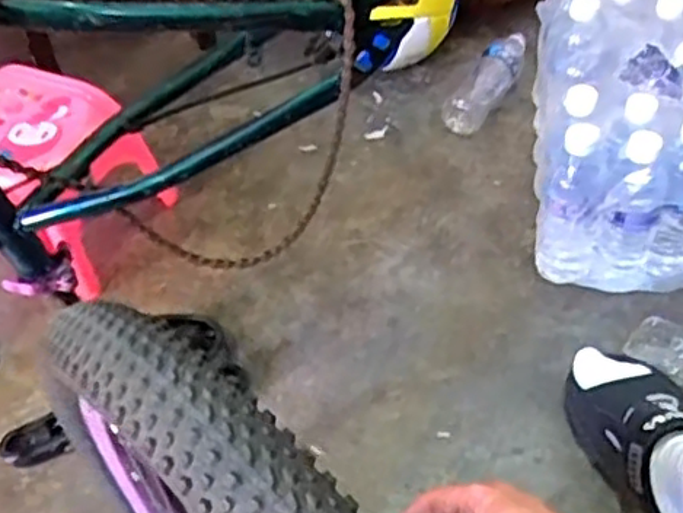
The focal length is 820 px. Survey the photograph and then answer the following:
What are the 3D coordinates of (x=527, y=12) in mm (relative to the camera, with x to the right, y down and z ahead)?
(303, -396, 1307)

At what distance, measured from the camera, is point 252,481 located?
12.06 inches

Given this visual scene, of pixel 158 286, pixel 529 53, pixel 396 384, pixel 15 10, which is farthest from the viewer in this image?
pixel 529 53

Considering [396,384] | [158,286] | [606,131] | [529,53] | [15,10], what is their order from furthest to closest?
[529,53]
[158,286]
[396,384]
[606,131]
[15,10]

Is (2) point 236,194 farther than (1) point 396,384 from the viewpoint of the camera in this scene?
Yes

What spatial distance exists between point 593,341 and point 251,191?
508 mm

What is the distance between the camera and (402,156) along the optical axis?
1144 millimetres

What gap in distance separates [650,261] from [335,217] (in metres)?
0.416

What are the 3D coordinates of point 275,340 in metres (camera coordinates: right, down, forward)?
(-0.075, 0.097, 0.960)

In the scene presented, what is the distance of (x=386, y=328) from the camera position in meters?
0.965

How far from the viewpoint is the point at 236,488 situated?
0.307 metres

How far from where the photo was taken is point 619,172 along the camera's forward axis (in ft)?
2.744

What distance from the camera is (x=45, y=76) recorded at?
1038mm

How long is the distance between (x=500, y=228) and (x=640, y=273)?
186 mm

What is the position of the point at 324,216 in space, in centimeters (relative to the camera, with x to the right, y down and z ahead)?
(-2.3, -5.4, 111.6)

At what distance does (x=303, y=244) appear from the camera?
3.425 ft

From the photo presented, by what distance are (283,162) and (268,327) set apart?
283 millimetres

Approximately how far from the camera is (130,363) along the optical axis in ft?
1.177

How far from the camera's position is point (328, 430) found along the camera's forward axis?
882mm

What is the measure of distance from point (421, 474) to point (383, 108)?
56.0 cm

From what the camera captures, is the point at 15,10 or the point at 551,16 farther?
the point at 551,16

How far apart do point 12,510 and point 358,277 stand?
17.58 inches

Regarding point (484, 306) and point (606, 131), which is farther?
point (484, 306)
